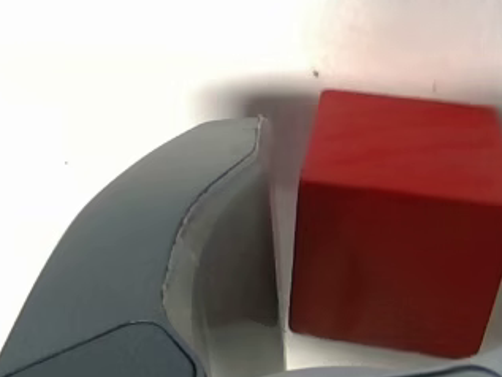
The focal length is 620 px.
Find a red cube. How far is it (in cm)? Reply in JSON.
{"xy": [410, 200], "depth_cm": 10.7}
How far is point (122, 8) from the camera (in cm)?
14.2
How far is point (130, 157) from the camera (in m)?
0.17
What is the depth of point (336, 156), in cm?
11.7
